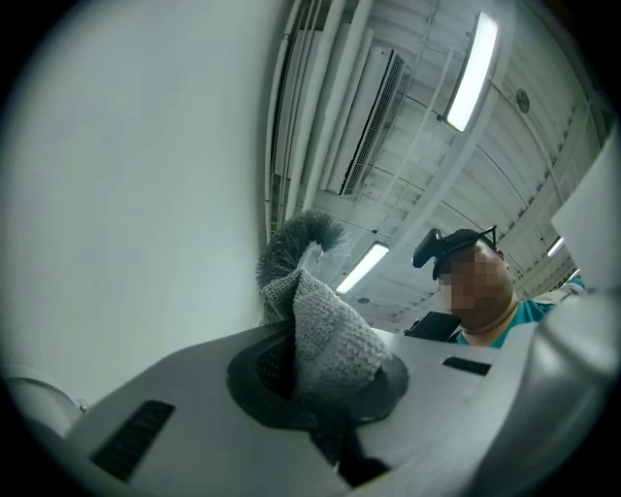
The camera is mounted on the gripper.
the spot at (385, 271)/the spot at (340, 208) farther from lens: the spot at (385, 271)
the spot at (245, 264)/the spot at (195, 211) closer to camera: the spot at (195, 211)
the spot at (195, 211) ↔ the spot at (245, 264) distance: 3.5 ft
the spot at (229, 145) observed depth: 2.3 ft
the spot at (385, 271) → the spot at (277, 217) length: 5.9 ft
